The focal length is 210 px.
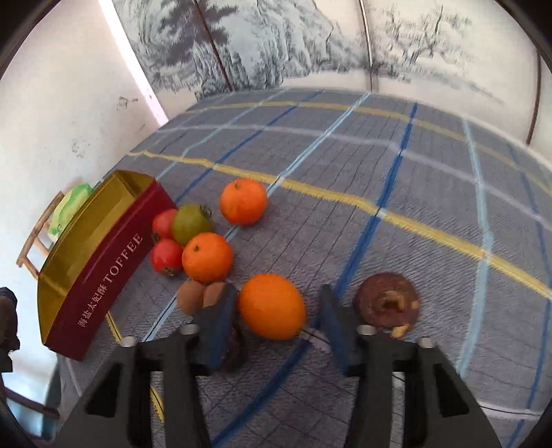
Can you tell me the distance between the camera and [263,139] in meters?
0.283

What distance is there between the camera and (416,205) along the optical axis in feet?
0.510

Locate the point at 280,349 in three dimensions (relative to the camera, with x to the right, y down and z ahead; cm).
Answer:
(0.2, 7.1, 11.6)

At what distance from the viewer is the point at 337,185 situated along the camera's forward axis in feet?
0.623

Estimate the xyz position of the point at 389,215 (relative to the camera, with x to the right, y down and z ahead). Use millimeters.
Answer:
(92, -15, 157)

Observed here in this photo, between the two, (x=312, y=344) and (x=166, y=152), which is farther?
(x=166, y=152)

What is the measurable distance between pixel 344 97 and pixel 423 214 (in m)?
0.320

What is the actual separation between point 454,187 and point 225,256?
22.5 cm

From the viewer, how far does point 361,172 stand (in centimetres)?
19.4

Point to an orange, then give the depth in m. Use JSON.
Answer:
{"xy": [273, 307], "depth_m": 0.100}

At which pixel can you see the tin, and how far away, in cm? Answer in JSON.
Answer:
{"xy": [97, 248], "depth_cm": 14.2}

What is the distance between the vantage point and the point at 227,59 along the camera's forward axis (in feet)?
1.764

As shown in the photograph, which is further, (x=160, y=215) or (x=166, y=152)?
(x=166, y=152)

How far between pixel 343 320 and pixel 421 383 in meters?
0.046

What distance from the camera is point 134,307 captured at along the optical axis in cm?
15.6

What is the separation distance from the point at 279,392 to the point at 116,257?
0.598 ft

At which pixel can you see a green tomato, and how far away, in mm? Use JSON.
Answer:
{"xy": [191, 224], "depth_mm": 160}

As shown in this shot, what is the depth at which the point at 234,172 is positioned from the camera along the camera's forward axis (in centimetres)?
24.3

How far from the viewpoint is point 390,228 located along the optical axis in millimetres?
149

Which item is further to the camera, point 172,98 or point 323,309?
point 172,98
